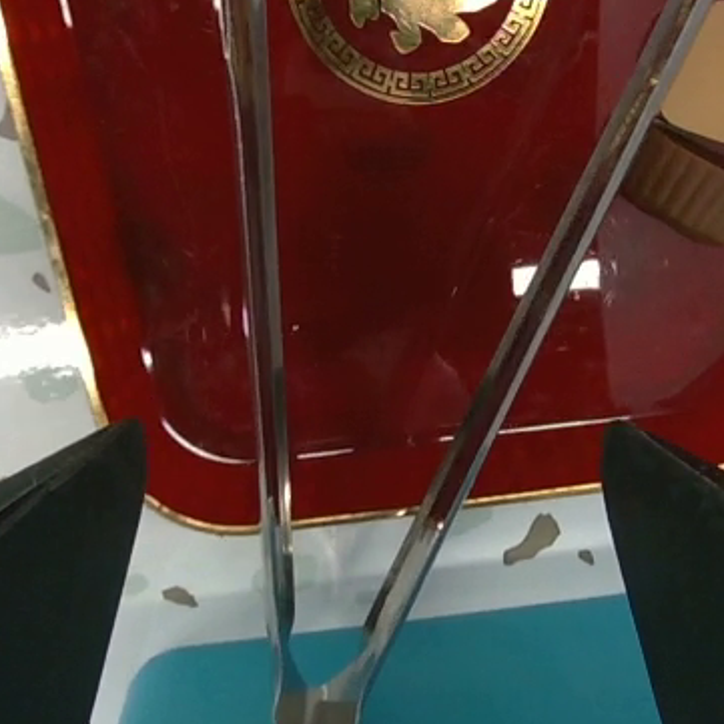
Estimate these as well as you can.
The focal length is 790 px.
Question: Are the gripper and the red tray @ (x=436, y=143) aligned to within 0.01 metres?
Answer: no

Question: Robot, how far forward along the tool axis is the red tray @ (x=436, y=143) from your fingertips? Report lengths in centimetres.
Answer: Looks like 6.5 centimetres.

